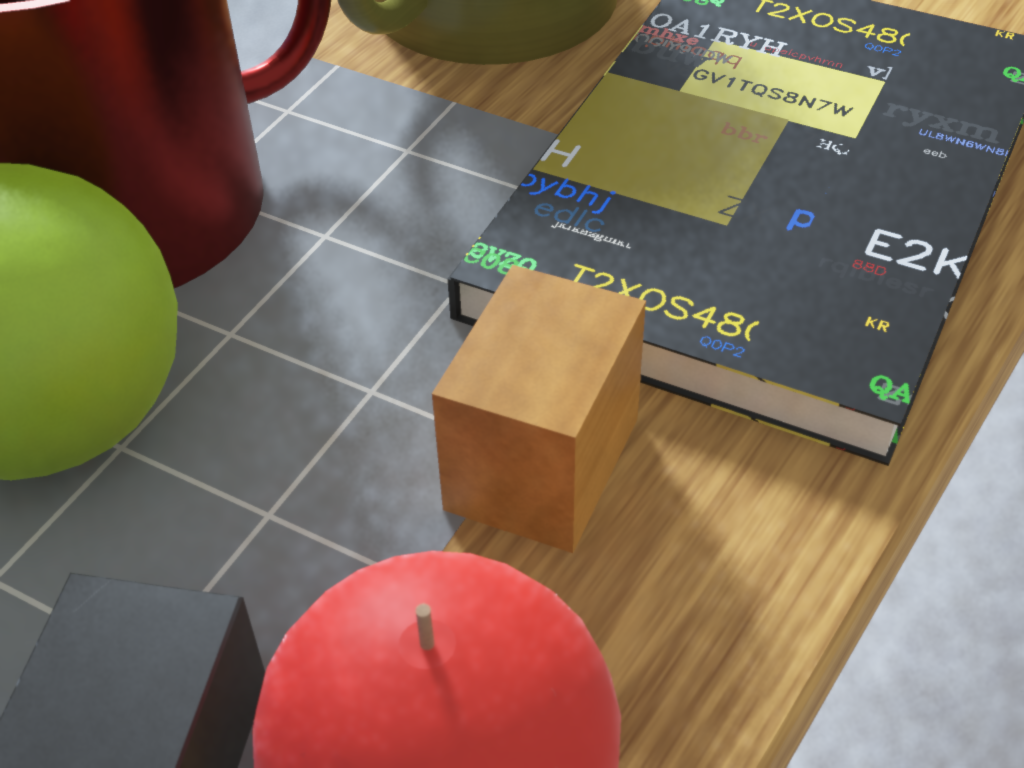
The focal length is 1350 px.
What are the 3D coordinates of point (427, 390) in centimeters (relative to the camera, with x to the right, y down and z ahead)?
(-2.2, 0.2, 35.1)

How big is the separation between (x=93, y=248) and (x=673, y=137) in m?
0.176

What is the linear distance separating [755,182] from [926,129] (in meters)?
0.058

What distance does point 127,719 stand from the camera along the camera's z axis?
25.1 centimetres

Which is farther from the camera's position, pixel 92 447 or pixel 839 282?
pixel 839 282

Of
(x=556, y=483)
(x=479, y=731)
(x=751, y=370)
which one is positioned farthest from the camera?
(x=751, y=370)

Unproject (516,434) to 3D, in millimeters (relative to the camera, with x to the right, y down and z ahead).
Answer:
(1, 11, 292)

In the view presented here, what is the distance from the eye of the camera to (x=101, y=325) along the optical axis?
297 millimetres

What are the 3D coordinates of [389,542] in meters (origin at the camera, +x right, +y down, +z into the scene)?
(-0.029, 0.037, 0.318)

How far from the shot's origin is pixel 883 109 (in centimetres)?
40.4

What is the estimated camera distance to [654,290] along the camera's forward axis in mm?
352

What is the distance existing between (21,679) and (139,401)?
0.256 ft

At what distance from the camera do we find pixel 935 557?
3.782 ft

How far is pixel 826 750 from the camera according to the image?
1.033 m

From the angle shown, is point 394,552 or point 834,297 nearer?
point 394,552

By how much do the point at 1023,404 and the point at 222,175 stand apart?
1061mm

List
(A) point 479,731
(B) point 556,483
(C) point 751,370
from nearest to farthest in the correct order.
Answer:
(A) point 479,731, (B) point 556,483, (C) point 751,370

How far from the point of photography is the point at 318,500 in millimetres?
327

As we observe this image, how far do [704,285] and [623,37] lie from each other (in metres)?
0.144

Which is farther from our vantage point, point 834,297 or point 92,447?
point 834,297

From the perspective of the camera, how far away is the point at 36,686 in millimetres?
256

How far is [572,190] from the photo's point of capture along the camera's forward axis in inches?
14.99

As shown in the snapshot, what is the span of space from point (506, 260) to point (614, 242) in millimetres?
30
